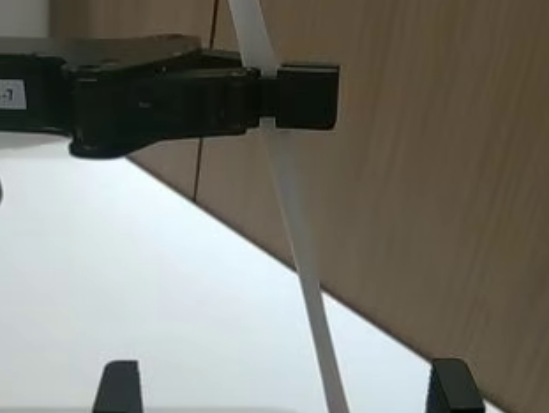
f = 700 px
(1) Say the depth of the surface at x=541, y=97.
A. 22 centimeters
B. 44 centimeters
Solution: B. 44 centimeters
(2) Say the depth of the surface at x=415, y=251.
A. 82 centimeters
B. 54 centimeters
C. 125 centimeters
D. 189 centimeters
Solution: B. 54 centimeters
(3) Say the depth of the surface at x=472, y=66.
A. 47 centimeters
B. 25 centimeters
Solution: A. 47 centimeters
(4) Say the depth of the surface at x=281, y=380.
A. 50 centimeters
B. 30 centimeters
C. 18 centimeters
Solution: A. 50 centimeters
(5) Say the depth of the surface at x=39, y=235.
A. 61 centimeters
B. 30 centimeters
Solution: A. 61 centimeters
(6) Say the depth of the surface at x=399, y=11.
A. 28 centimeters
B. 8 centimeters
C. 51 centimeters
D. 15 centimeters
Solution: C. 51 centimeters
(7) What's the depth of the surface at x=212, y=203 in this frame?
A. 181 centimeters
B. 115 centimeters
C. 73 centimeters
Solution: C. 73 centimeters
